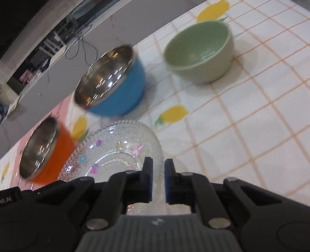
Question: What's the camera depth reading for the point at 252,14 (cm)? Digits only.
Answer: 29.9

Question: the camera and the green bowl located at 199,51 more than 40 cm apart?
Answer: no

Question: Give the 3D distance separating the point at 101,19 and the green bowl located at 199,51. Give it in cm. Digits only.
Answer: 132.7

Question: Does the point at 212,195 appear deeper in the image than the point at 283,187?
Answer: no

